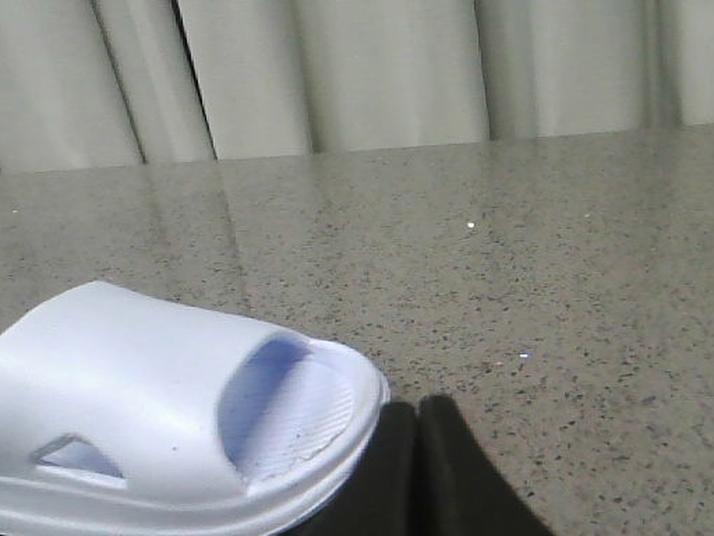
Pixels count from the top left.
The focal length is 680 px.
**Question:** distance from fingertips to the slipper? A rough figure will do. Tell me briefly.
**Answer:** Close to 5in.

